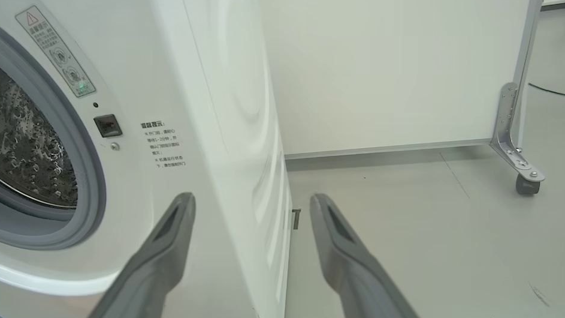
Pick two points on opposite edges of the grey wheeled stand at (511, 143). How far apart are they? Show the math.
Real size ≈ 24.0 cm
Edges: (499, 99), (527, 194)
Size in pixels = √((527 − 499)² + (194 − 99)²) = 99 px
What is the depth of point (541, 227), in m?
0.592
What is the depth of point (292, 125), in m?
0.857
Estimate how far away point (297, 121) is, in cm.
84.7
